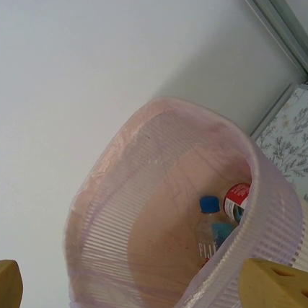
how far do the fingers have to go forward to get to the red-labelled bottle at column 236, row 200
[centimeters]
Approximately 28.4 centimeters
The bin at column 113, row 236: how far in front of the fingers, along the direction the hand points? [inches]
Approximately 10.6 inches
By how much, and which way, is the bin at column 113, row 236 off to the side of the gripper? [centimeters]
Left 2.3 centimeters
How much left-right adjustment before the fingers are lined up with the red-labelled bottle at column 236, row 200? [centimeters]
Right 15.7 centimeters
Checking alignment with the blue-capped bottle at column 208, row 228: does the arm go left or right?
Right
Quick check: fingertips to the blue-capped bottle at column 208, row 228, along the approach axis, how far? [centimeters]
Approximately 29.5 centimeters
